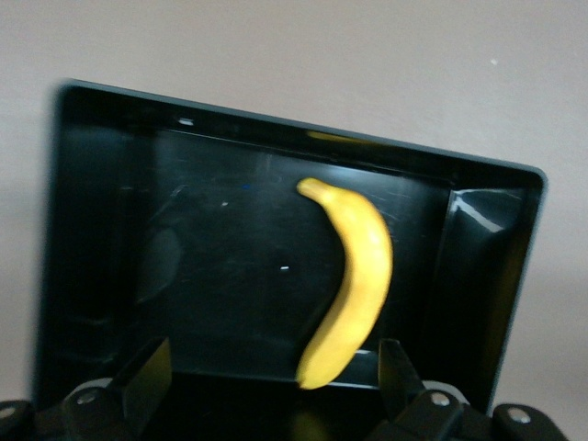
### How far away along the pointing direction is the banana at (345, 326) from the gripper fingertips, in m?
0.134 meters forward.

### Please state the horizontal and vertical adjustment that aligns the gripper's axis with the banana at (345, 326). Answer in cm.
The gripper should go 5.1 centimeters to the right and 3.6 centimeters down.

